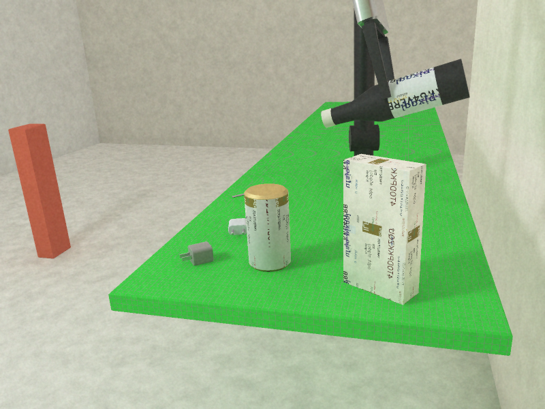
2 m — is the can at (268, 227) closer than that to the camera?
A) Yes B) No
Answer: A
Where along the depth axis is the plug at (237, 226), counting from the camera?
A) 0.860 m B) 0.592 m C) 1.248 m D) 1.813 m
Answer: A
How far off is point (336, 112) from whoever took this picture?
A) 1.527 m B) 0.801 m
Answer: B
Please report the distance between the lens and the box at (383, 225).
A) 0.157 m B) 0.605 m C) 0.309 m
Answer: B
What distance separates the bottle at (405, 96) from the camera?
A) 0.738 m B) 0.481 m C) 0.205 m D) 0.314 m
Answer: A
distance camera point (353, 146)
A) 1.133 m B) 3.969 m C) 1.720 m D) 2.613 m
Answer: A
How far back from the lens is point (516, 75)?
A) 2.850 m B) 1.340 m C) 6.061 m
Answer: B
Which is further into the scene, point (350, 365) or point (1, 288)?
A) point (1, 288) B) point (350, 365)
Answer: A
